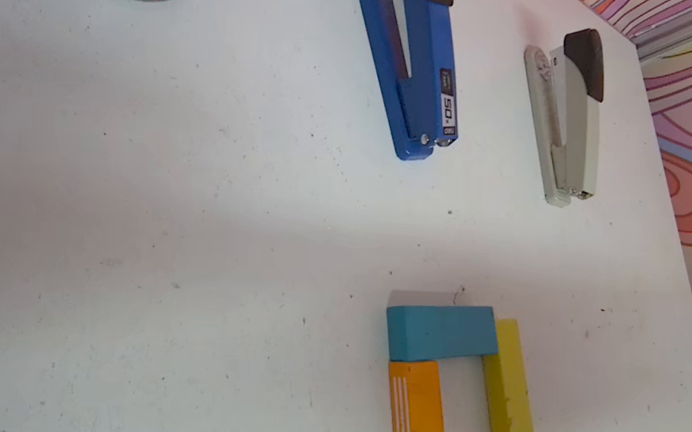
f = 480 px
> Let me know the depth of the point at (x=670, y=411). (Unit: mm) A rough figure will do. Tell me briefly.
Somewhere near 523 millimeters.
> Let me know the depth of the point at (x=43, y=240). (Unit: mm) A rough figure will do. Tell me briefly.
Somewhere near 175 millimeters.
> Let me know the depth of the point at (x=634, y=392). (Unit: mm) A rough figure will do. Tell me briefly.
Somewhere near 479 millimeters.
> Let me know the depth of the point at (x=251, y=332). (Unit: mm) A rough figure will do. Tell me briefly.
Somewhere near 226 millimeters.
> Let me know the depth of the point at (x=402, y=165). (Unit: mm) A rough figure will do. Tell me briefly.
Somewhere near 325 millimeters.
